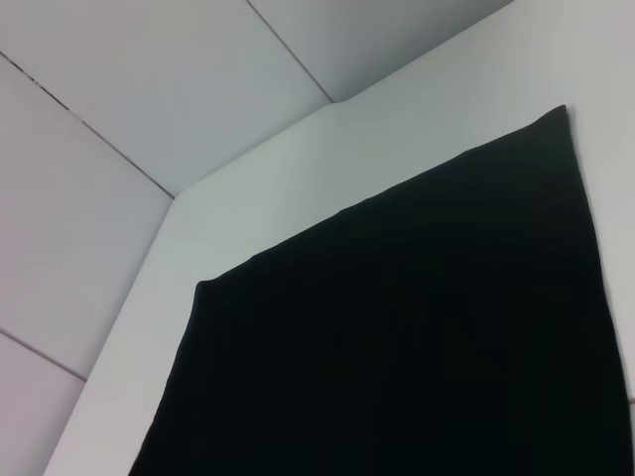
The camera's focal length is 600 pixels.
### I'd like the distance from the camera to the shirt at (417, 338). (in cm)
50.8 centimetres

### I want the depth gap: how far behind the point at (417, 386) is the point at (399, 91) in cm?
33.8 centimetres

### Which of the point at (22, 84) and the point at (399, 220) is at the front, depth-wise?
the point at (399, 220)

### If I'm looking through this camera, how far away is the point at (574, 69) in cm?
59.9 centimetres

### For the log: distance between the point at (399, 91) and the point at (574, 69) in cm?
26.2 centimetres

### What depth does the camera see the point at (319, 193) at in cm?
78.4 centimetres

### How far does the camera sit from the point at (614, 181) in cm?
47.9 centimetres

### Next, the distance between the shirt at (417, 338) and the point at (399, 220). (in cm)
15.8 centimetres

